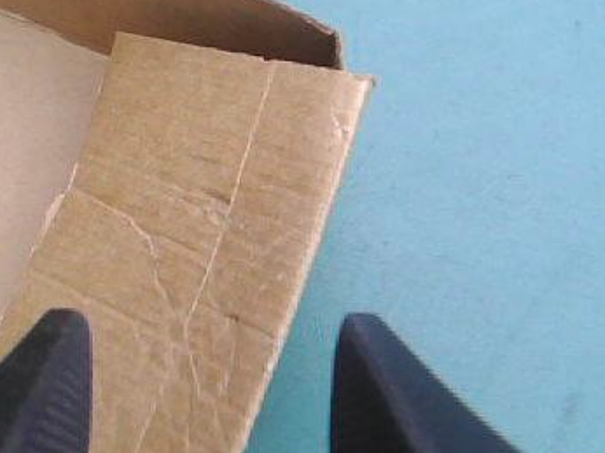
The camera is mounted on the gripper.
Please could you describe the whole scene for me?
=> A worn piece of brown cardboard, apparently part of an open box, fills much of the left side and has several pale creases. A plain blue surface covers the right side. Two dark, blurry gripper fingers reach in from the bottom edge.
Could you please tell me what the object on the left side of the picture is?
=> It is a creased piece of brown cardboard, which looks like the flap of an open box.
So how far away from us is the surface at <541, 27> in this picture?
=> Approximately 34.8 cm.
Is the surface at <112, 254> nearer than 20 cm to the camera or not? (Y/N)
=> N.
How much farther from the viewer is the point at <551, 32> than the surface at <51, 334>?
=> Approximately 24.2 cm.
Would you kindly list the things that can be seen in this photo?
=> In view are a creased brown cardboard object, a plain blue surface and two dark gripper fingers.
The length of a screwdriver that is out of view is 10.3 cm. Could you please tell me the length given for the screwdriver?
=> 10.3 cm
